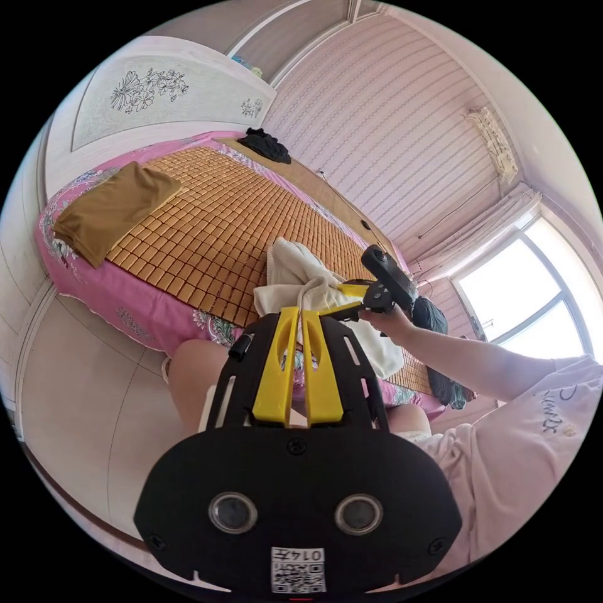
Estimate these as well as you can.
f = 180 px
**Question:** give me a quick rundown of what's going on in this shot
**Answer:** A person in a light pink top is sitting by a bed and using hand-held grippers with yellow jaws on a pale cloth. The bed has a tiled brown mat over a pink floral sheet, with a folded brown cloth and some dark fabric lying on it. Daylight comes in from a window on the right.

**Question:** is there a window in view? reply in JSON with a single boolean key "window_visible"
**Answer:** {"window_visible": true}

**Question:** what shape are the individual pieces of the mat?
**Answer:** Small rectangular tiles

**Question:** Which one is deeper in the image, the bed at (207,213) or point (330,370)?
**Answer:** bed at (207,213)

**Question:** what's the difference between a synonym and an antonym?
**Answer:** A synonym means nearly the same as another word, while an antonym means the opposite.

